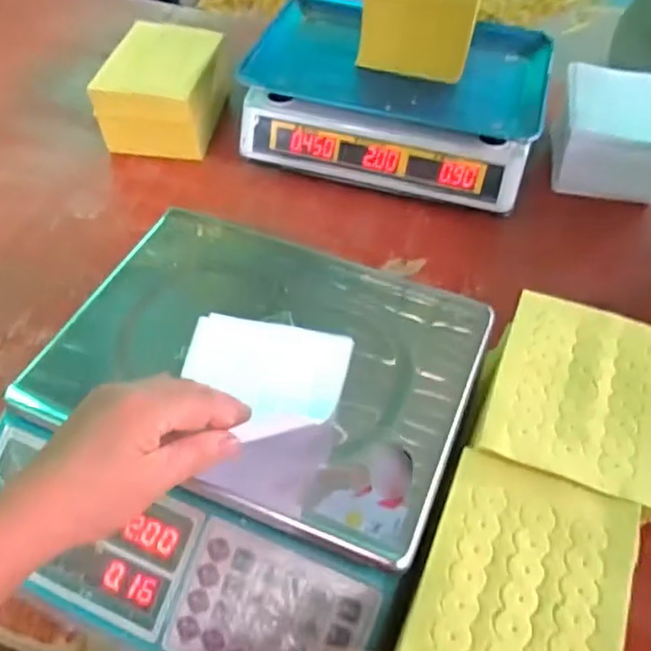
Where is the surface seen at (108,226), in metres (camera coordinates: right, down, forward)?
(-0.235, -0.106, 0.707)

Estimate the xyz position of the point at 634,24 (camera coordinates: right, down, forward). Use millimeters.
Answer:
(989, -964, 2139)

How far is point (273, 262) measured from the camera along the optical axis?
21.38 inches

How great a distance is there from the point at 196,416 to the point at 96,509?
0.072 metres

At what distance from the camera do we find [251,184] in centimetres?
76.1

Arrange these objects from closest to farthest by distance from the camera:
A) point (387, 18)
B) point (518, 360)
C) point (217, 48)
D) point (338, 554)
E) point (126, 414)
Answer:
point (126, 414)
point (338, 554)
point (518, 360)
point (387, 18)
point (217, 48)

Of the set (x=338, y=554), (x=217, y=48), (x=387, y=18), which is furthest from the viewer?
(x=217, y=48)

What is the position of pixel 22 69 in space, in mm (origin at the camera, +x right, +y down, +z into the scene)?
(-454, -383, 982)

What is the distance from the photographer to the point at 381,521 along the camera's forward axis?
0.398 m

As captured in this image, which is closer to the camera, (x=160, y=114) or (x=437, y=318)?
(x=437, y=318)

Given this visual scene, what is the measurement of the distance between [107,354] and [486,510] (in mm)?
285

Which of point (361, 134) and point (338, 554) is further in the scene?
point (361, 134)

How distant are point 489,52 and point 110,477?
0.664 metres

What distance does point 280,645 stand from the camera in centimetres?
39.6

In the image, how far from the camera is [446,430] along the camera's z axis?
45.0 cm

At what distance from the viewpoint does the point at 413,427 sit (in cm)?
45.1

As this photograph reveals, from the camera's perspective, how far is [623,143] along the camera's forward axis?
0.729 metres

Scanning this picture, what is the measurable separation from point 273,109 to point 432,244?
23.0 cm

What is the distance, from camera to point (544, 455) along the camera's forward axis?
436mm

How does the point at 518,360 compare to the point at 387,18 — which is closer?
the point at 518,360

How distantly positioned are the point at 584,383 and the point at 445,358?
0.100m

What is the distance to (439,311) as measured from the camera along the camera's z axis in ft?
1.699

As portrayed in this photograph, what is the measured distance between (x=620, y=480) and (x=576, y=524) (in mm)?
45
